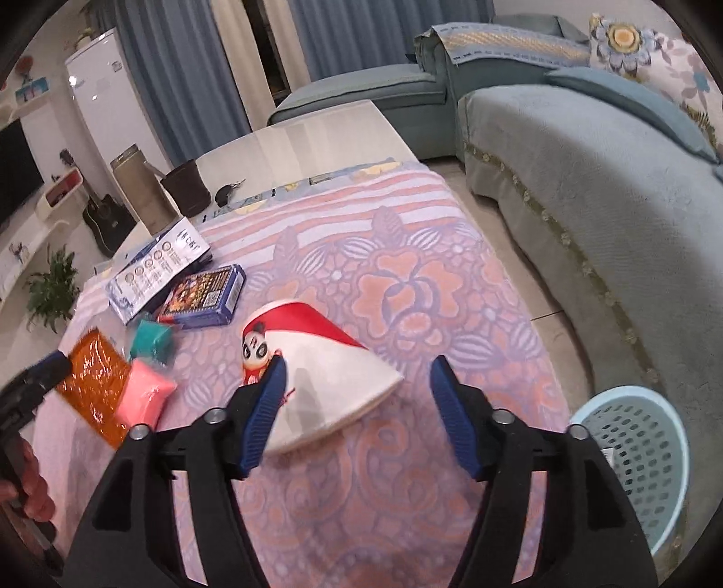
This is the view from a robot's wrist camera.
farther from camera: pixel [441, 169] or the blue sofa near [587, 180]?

pixel [441, 169]

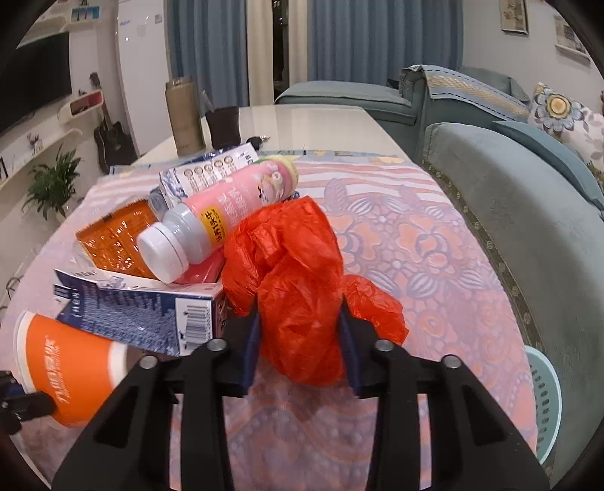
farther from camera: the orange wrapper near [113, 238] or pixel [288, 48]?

pixel [288, 48]

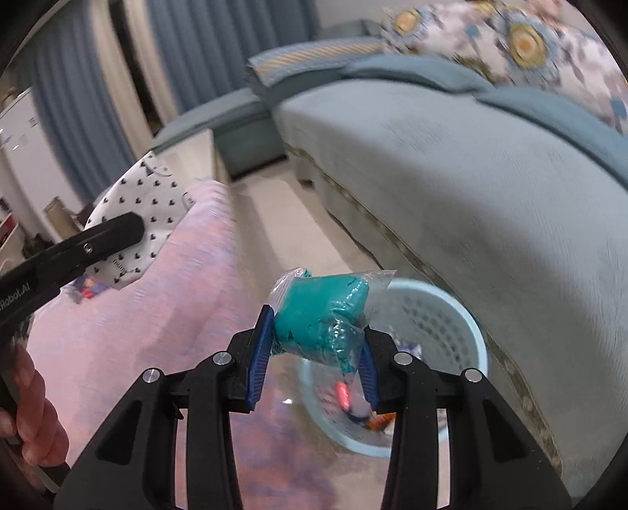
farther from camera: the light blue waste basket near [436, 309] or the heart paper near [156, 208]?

light blue waste basket

